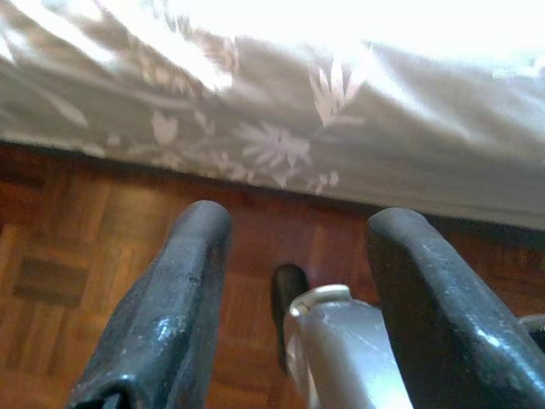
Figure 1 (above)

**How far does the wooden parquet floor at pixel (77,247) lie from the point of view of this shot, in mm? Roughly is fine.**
Its depth is about 661 mm.

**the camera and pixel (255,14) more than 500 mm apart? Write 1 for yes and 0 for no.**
0

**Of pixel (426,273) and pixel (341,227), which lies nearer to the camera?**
It looks like pixel (426,273) is nearer.

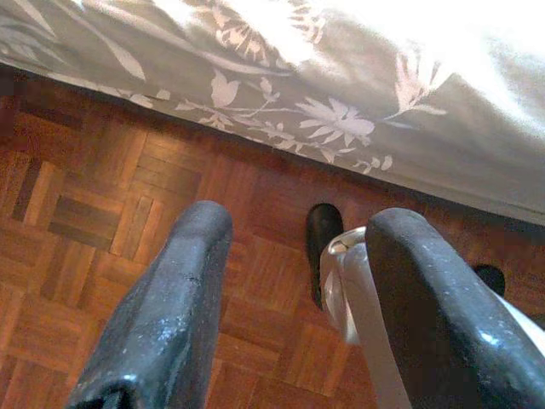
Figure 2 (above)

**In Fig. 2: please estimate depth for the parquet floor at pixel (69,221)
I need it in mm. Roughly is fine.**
The parquet floor at pixel (69,221) sits about 668 mm away.

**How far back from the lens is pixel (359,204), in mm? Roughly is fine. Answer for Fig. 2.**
It's roughly 667 mm from the lens.

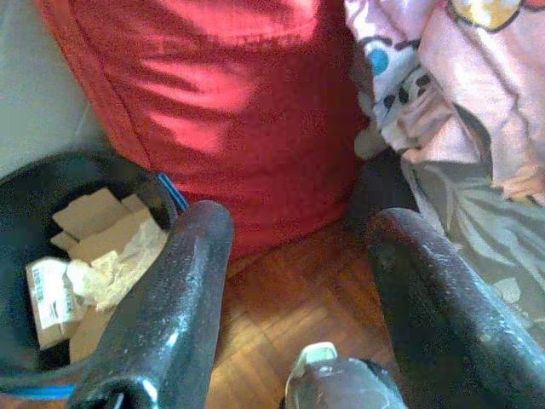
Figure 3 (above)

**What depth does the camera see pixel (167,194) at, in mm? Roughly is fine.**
Depth: 441 mm.

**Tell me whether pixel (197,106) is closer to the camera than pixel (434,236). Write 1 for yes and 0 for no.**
0

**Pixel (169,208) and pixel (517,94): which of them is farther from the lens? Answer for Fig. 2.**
Pixel (169,208) is farther.

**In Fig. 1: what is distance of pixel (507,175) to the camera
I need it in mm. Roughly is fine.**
Its depth is about 297 mm.

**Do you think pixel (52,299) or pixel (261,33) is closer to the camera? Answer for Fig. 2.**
Going with pixel (261,33).

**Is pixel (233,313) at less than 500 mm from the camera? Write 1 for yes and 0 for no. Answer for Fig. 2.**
0

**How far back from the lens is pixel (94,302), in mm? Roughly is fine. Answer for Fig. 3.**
Maybe 504 mm.

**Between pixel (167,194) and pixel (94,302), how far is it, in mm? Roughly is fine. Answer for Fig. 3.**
Close to 212 mm.

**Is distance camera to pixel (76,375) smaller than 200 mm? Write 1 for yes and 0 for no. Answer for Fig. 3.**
0

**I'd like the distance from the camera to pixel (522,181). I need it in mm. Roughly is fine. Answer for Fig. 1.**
Roughly 303 mm from the viewpoint.

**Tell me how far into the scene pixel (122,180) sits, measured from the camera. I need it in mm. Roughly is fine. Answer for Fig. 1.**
Looks like 677 mm.

